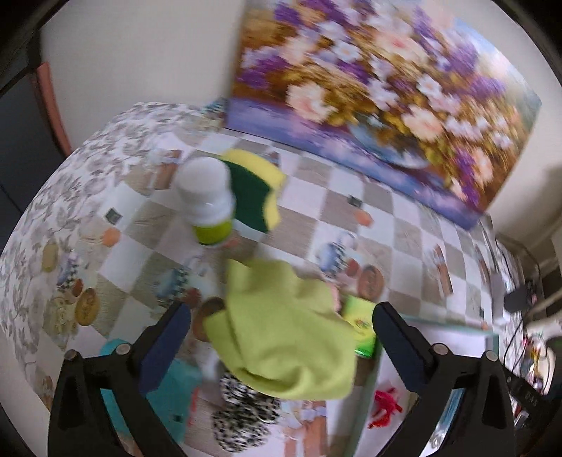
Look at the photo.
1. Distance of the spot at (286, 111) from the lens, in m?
0.339 m.
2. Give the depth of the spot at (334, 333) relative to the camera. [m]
0.164 m.
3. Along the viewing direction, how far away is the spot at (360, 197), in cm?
34.0 cm.
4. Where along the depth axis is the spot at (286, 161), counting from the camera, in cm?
36.0 cm.
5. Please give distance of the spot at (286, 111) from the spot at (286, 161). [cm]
9.8 cm.
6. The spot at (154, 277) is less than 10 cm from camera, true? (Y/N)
N.
